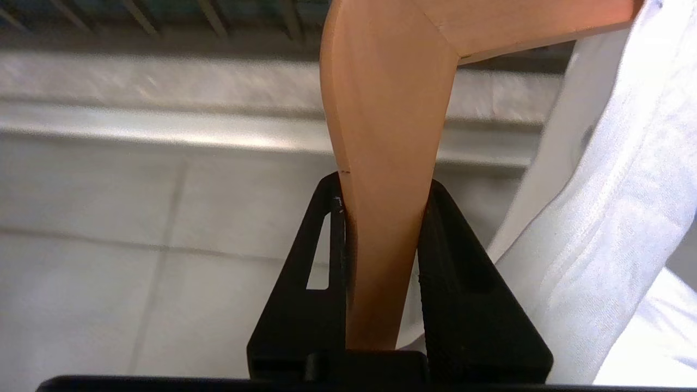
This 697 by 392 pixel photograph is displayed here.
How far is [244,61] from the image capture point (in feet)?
2.102

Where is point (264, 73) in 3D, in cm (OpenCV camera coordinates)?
(-15.6, -22.6, 64.4)

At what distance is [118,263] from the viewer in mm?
853

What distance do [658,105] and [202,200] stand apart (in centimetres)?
88.6

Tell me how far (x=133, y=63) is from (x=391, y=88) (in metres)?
0.720

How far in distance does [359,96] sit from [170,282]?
860 millimetres

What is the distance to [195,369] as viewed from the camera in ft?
2.516

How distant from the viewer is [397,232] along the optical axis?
0.459 ft

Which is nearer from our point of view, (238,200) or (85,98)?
(85,98)

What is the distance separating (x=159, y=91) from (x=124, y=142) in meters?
0.319

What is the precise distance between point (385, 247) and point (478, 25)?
8.7 cm

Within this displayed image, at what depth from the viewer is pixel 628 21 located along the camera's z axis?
0.480 feet

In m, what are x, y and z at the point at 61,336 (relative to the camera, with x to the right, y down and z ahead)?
(-0.679, 0.327, 0.823)

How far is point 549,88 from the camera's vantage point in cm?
61.2

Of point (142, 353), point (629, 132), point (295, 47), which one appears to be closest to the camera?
point (629, 132)

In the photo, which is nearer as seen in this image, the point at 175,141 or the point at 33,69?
the point at 33,69

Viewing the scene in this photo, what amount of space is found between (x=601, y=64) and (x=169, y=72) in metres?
0.697

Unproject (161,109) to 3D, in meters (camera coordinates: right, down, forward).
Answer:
(-0.351, -0.164, 0.656)

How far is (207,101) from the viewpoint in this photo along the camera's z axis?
644mm

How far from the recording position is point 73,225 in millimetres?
887

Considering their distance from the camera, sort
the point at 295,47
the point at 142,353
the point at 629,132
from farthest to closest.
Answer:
the point at 142,353, the point at 295,47, the point at 629,132

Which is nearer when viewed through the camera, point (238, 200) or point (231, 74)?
point (231, 74)

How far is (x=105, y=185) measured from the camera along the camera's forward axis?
906 mm
